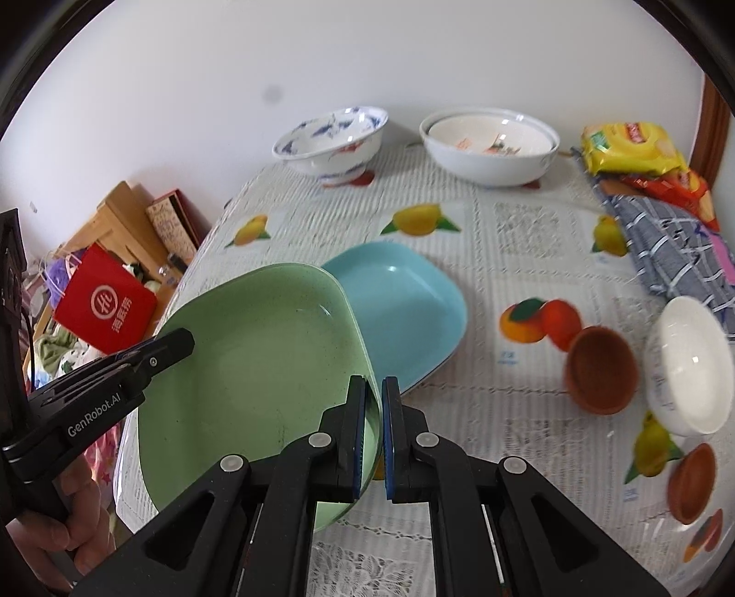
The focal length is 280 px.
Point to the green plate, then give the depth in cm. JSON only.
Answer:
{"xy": [257, 367], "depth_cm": 15.6}

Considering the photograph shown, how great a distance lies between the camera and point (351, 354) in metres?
0.14

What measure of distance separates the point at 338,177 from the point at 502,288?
0.913 feet

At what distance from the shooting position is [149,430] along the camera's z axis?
11.5 centimetres

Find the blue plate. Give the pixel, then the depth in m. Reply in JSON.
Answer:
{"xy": [404, 303], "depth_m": 0.248}

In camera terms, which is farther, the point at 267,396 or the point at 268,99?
the point at 268,99

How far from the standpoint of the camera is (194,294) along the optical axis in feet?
1.12

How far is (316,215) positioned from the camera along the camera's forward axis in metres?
0.36

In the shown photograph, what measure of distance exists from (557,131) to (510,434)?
498 millimetres

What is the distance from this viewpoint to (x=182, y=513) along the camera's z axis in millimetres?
43

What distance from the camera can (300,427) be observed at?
13.8cm

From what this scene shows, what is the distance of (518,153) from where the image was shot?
0.34 meters

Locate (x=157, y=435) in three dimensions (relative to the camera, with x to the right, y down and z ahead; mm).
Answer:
(-127, 72, 119)

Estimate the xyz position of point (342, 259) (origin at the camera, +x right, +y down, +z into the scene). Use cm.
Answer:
(-3.0, -5.2, 26.6)

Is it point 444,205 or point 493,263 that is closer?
point 493,263

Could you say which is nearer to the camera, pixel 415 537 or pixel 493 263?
pixel 415 537

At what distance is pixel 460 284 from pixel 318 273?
0.517 ft

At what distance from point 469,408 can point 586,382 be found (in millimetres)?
103

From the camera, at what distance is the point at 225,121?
43.7 cm
